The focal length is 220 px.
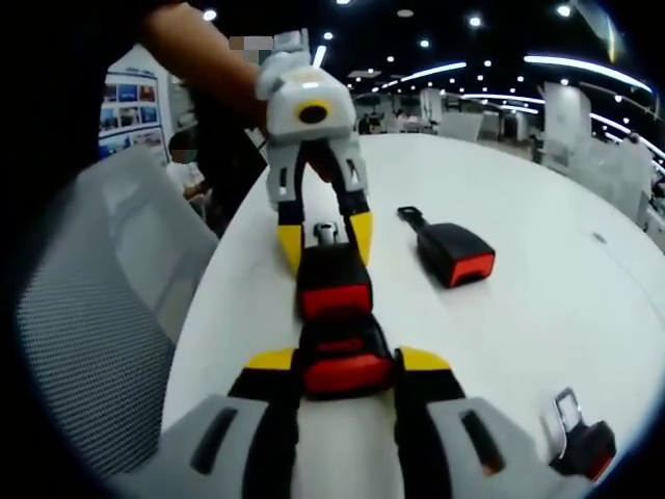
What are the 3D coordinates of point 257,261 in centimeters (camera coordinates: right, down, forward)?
(-9.1, 0.7, 22.8)

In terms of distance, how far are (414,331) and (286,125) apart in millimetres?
177

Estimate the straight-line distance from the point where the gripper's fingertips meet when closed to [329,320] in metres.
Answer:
0.024

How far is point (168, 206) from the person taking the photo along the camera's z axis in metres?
0.219

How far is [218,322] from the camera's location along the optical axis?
0.159 m

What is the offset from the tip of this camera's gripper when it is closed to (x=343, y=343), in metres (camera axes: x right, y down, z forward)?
(-0.002, -0.016, -0.019)

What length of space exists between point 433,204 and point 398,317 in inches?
8.68

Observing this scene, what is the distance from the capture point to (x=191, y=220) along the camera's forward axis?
25.7cm

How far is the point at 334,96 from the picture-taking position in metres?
0.131

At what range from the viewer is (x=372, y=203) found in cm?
32.4

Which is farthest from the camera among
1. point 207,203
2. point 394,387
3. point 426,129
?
point 426,129

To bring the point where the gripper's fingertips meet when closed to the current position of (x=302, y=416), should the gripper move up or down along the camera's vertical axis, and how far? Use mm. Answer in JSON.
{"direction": "down", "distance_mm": 29}

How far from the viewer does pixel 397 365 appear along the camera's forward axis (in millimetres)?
97

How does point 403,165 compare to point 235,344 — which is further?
point 403,165

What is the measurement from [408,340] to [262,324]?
10.8cm

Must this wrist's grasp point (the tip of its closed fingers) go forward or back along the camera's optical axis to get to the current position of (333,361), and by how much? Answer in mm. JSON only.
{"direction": "back", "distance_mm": 27}

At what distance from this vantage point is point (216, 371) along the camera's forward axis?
0.121 metres

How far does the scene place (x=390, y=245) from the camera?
0.739 feet

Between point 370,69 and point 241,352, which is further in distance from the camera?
point 370,69

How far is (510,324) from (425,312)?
73 mm

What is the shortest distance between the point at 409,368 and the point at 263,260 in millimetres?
189

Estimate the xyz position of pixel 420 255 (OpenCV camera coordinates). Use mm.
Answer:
(79, 1, 207)

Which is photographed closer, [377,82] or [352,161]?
[352,161]

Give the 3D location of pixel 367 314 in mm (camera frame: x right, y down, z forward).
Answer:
(17, 37, 131)

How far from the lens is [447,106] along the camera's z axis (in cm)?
435.9

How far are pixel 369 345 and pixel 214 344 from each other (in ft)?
0.396

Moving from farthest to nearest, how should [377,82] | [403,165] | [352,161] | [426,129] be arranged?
[377,82]
[426,129]
[403,165]
[352,161]
